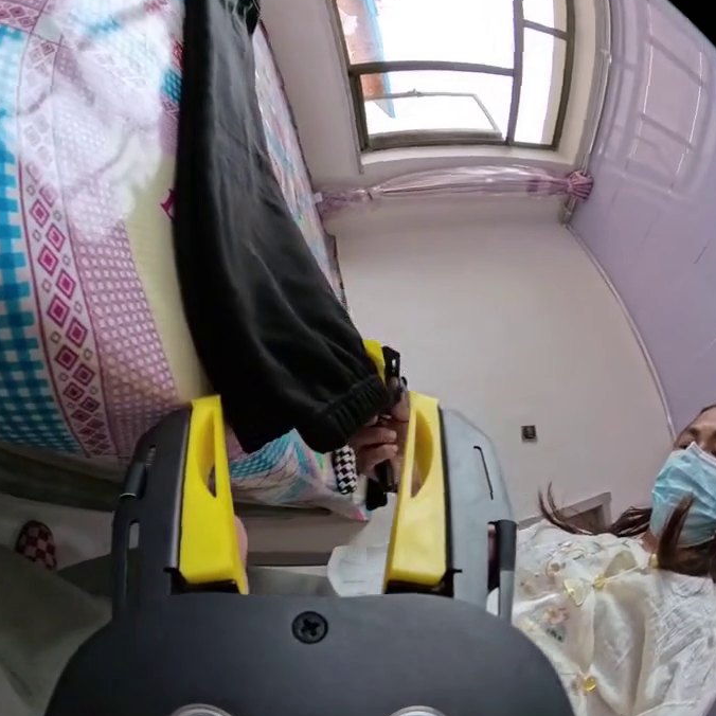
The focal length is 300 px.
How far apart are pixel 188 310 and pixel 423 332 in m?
1.680

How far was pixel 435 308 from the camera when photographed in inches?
71.02

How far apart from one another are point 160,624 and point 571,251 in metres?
2.720

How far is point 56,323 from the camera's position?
2.30 inches

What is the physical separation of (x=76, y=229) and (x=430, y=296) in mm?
1900

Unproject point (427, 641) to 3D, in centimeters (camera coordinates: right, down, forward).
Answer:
(1.5, 5.0, 3.8)

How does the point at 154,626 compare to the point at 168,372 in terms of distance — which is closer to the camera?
the point at 154,626

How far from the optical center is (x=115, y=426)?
3.68 inches

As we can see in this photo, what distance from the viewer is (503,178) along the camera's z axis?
174.9cm

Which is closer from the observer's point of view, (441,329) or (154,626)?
(154,626)

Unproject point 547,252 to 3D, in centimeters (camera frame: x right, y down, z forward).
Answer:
(141.3, -81.4, 194.8)

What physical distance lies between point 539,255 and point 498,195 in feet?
1.688

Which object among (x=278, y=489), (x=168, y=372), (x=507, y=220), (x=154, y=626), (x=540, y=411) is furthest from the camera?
(x=507, y=220)

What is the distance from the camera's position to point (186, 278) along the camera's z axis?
13.0cm

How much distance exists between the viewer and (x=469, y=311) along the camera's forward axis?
176.5 cm

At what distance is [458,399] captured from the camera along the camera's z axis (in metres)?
1.524

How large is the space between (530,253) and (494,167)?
648 mm

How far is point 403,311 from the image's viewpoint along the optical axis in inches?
71.64

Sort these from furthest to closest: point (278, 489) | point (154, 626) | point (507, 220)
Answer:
point (507, 220) > point (278, 489) > point (154, 626)

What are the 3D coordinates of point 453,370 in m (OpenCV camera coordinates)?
(0.527, 0.057, 1.607)

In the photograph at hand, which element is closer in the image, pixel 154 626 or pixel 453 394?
pixel 154 626

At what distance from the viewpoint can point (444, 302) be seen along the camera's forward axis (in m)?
1.816

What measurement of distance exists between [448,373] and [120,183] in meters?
1.632
